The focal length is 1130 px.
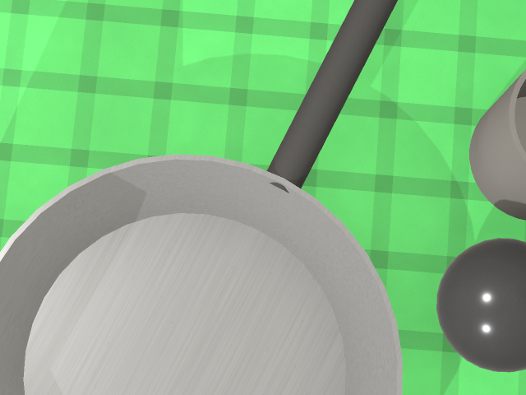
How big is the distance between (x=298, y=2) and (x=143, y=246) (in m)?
0.178

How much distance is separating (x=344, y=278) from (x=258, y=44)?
0.155 m

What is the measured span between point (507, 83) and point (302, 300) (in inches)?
7.24

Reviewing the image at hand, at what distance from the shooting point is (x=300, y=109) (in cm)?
63.9

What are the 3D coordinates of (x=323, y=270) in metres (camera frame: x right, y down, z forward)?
(0.035, 0.042, 0.657)

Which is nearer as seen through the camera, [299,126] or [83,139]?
[299,126]

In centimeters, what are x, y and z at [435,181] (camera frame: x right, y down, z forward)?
(10.4, -1.0, 68.2)

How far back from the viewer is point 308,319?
2.171ft

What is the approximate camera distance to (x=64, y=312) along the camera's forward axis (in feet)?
2.159

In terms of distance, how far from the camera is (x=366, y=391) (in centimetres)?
63.8

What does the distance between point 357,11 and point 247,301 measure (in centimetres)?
17.8

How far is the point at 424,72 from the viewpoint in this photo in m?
0.693

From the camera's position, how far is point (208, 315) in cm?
66.0

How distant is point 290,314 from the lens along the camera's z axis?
0.662 metres

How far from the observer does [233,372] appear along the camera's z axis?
0.655m

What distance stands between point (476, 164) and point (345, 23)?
0.116 m

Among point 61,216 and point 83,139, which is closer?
point 61,216

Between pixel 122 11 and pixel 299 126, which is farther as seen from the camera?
pixel 122 11

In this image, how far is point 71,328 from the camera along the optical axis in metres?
0.657

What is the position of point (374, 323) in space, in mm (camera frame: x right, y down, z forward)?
(62, 71, 634)
